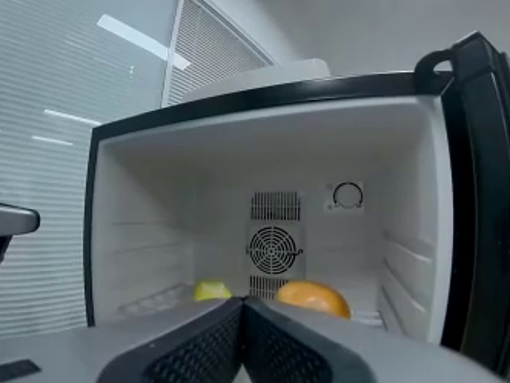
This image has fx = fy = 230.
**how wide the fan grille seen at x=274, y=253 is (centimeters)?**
Looks like 8.0 centimeters.

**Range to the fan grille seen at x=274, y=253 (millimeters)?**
Roughly 380 millimeters from the viewpoint.

